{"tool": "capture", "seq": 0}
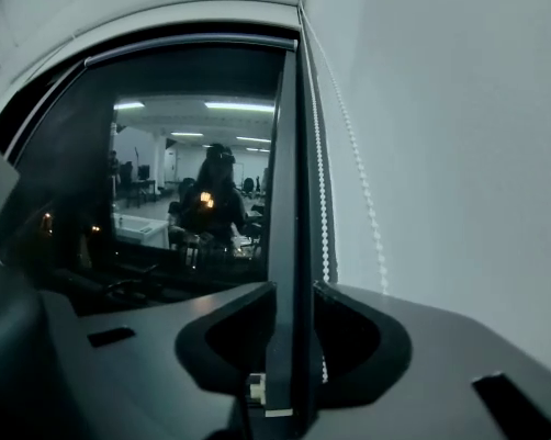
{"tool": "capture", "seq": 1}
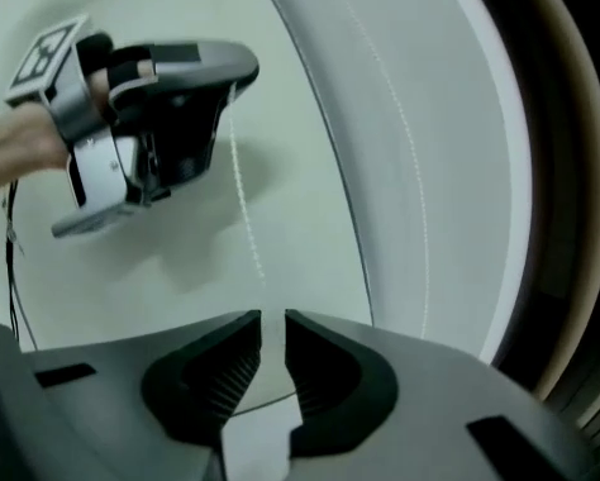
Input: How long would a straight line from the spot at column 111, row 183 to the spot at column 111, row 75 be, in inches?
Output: 2.9
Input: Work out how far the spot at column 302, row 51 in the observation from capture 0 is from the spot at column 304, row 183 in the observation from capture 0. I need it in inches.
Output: 16.9
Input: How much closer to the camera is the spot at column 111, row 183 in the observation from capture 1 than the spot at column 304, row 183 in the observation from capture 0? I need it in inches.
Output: 4.8
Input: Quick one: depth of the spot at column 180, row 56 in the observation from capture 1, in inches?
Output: 2.8
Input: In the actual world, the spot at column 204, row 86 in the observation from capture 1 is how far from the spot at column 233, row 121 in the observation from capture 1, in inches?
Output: 7.6
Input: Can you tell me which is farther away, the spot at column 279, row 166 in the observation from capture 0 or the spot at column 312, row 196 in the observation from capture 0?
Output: spot at column 279, row 166 in the observation from capture 0
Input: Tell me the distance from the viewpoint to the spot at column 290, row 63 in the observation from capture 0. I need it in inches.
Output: 12.7
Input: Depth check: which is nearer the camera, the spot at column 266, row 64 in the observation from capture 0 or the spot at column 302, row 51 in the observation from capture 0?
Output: spot at column 302, row 51 in the observation from capture 0
